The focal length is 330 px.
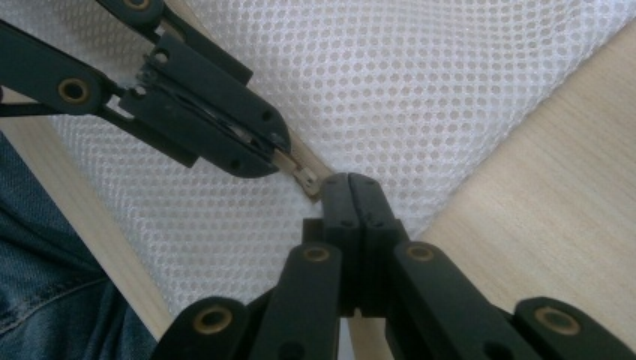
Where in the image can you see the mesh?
[420, 90]

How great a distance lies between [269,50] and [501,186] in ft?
0.308

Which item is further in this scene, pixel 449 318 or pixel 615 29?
pixel 615 29

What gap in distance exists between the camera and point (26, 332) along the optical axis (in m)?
0.181

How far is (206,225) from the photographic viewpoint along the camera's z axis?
0.375 feet

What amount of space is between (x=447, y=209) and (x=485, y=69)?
0.158ft

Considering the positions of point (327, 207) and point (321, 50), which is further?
point (321, 50)

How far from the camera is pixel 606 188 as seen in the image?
103mm

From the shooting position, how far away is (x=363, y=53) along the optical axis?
114mm

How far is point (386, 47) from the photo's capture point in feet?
0.374

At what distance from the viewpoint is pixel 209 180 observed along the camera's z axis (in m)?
0.117

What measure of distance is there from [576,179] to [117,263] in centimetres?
16.7

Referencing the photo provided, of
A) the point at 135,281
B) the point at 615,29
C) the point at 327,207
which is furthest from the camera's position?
the point at 135,281

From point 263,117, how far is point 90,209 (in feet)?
0.311

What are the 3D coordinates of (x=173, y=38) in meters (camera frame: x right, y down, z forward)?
(-0.034, -0.033, 0.076)

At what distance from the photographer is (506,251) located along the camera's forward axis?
106 millimetres

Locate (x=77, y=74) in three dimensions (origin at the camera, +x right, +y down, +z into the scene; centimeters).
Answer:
(-4.9, -2.1, 6.5)

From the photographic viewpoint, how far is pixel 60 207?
0.135 m
